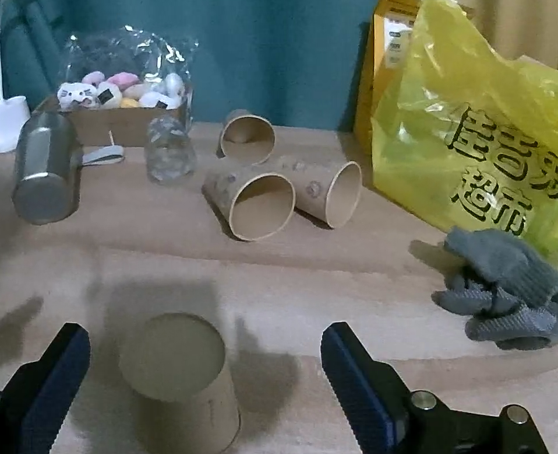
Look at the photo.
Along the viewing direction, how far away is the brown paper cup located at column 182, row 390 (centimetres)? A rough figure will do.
15 centimetres
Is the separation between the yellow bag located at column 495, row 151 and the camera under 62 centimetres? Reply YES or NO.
YES
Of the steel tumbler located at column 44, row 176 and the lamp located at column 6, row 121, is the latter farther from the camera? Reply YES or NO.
YES
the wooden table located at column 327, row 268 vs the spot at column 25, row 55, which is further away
the spot at column 25, row 55
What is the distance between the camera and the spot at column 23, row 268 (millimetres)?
293 millimetres
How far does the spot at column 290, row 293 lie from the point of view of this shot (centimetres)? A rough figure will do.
31 centimetres
